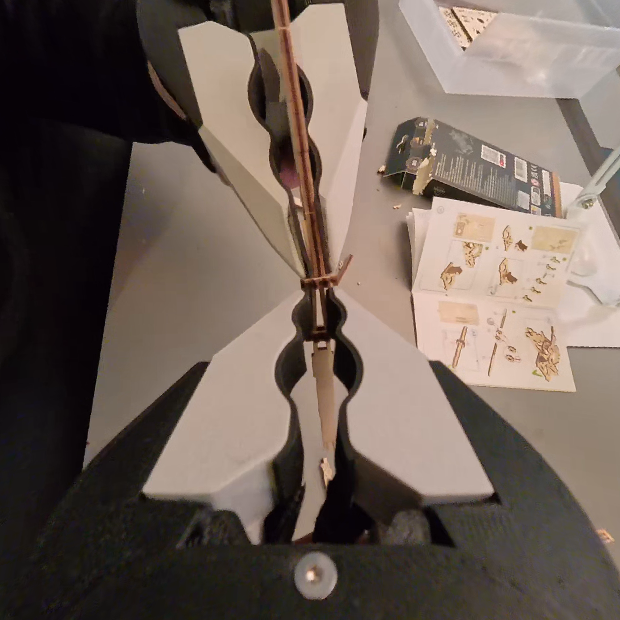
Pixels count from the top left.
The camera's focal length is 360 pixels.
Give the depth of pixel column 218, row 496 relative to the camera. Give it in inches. 2.4 inches
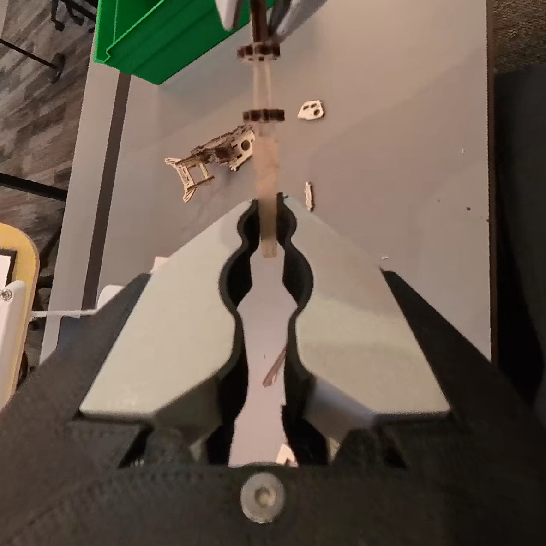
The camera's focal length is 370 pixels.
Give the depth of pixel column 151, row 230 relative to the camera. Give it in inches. 21.6 inches
